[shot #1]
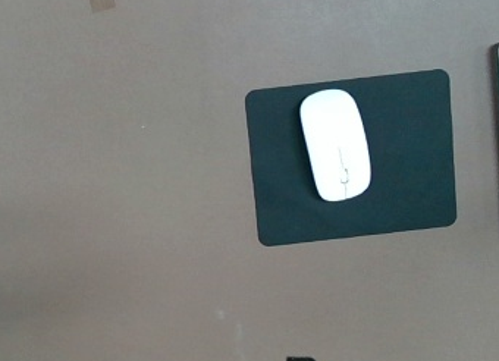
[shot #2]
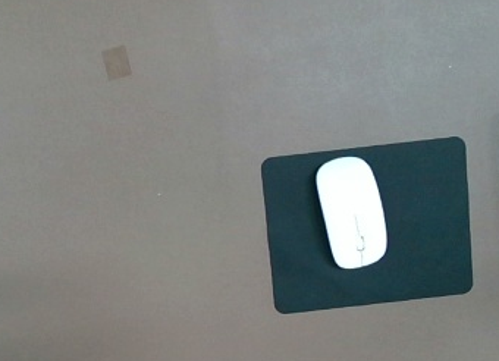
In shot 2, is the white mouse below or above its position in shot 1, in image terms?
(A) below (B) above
A
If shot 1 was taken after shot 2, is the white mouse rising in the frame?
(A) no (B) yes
B
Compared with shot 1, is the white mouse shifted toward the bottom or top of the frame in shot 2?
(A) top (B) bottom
B
